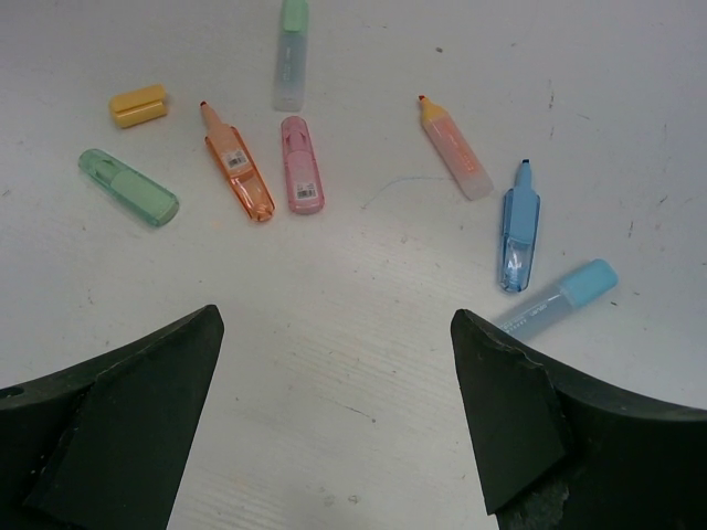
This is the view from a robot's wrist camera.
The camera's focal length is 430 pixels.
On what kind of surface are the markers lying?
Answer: The markers are lying on a white, scuffed flat surface.
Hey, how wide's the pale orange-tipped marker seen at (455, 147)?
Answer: About 24 millimeters.
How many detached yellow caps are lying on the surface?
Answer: There is one detached yellow cap on the surface.
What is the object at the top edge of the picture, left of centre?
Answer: It is a highlighter marker with a light green cap and a pale bluish-grey body.
